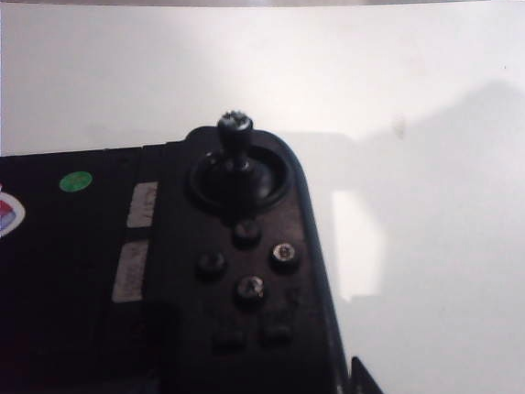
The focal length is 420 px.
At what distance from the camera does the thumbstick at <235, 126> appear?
~4.2 inches

